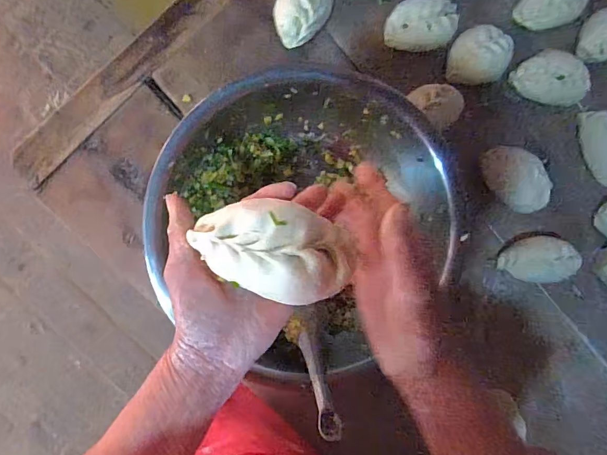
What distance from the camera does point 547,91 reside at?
600mm

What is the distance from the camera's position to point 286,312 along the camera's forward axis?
294 mm

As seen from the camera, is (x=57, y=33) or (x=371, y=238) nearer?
(x=371, y=238)

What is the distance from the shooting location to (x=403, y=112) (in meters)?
0.464

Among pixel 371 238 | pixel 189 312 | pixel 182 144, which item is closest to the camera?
pixel 189 312

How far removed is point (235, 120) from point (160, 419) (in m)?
0.323

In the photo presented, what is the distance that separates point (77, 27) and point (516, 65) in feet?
3.596

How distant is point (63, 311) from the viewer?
1.055 meters

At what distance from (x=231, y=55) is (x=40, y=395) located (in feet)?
3.342

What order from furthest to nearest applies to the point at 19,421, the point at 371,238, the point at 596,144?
the point at 19,421 > the point at 596,144 > the point at 371,238

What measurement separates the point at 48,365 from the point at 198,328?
3.386 feet

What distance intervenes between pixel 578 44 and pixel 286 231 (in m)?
0.661

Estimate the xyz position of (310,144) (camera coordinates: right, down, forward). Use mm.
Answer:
(6, -106, 532)

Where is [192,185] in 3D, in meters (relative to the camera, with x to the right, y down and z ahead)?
(-0.130, -0.049, 0.468)

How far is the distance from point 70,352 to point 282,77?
0.996 meters

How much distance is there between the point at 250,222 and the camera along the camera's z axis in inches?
9.82

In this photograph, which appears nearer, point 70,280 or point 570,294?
point 570,294

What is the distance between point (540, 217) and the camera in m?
0.644

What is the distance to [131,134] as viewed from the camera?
0.489 metres

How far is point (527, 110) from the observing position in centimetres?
61.9

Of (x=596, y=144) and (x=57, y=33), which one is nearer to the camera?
(x=596, y=144)

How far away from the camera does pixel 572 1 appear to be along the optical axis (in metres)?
0.615

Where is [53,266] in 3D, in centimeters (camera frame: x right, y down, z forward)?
(-66.6, 10.3, 104.1)
